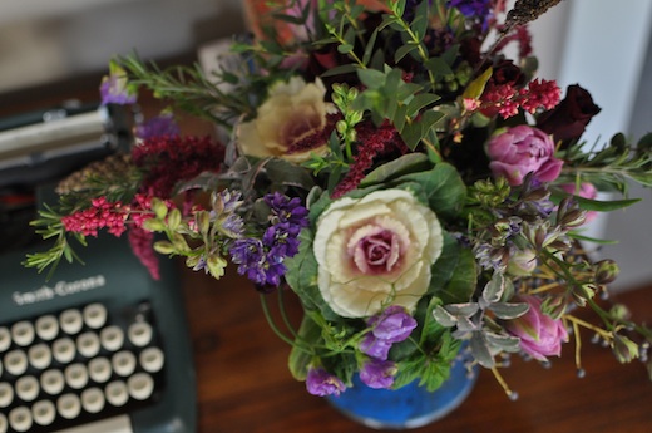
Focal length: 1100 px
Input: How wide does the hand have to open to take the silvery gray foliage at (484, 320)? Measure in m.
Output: I'd estimate 0.050 m.
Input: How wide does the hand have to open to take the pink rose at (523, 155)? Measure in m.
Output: I'd estimate 0.047 m.
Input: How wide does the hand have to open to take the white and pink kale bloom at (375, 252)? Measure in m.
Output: I'd estimate 0.080 m.
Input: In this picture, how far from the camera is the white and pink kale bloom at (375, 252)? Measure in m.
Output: Depth: 0.680 m.
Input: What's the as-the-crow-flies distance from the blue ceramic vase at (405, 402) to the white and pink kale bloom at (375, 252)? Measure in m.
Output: It's about 0.170 m.
